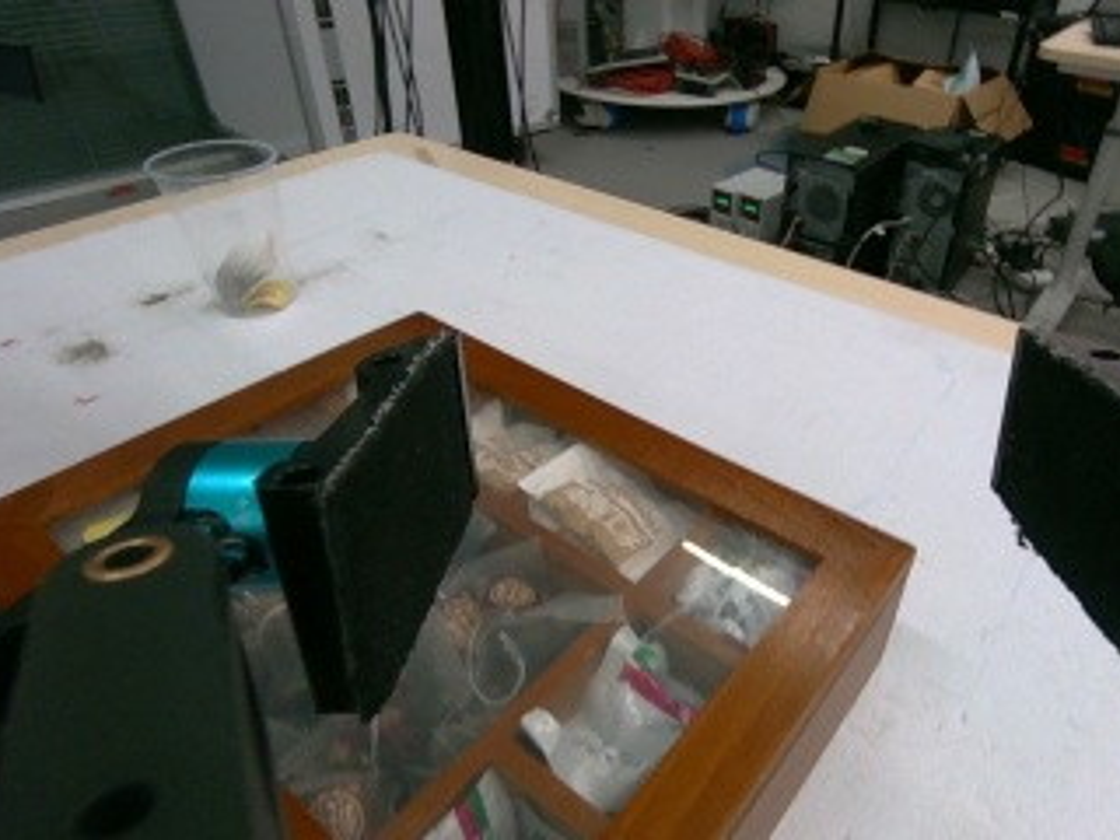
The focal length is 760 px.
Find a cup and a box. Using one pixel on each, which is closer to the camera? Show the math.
Cup: at (215, 173), depth: about 46.4 cm
Box: at (873, 85), depth: about 240.1 cm
Comparison: 46.4 < 240.1
Answer: cup
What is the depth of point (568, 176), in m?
2.456
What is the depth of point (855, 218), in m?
1.673
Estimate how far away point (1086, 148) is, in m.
2.511
